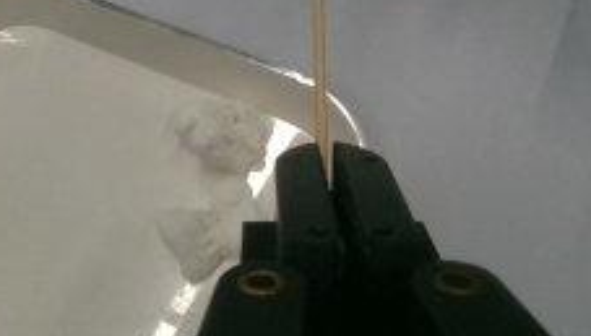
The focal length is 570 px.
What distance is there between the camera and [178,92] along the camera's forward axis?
0.177m

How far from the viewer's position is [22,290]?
0.156 metres

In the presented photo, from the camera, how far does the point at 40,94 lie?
178mm

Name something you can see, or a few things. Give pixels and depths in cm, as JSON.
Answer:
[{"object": "thin wooden skewer", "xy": [318, 4], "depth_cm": 18.8}]

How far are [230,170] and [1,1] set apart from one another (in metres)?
0.096

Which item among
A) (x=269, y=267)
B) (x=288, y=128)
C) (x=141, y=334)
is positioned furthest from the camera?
(x=288, y=128)

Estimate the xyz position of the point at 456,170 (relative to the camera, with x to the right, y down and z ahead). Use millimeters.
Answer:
(48, 1, 170)

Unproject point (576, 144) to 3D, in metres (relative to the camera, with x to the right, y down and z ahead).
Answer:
(0.084, -0.007, 0.173)

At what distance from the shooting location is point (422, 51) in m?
0.185

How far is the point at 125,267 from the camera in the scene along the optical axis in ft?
0.520

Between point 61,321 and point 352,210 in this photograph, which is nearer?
point 352,210

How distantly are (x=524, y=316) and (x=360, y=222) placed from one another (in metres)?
0.025

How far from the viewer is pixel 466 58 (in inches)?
7.25

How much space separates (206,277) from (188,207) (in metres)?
0.022

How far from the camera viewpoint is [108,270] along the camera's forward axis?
0.158 metres

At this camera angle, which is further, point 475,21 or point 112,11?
point 475,21

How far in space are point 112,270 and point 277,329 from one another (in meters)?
0.108

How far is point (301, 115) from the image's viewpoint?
16.9 centimetres
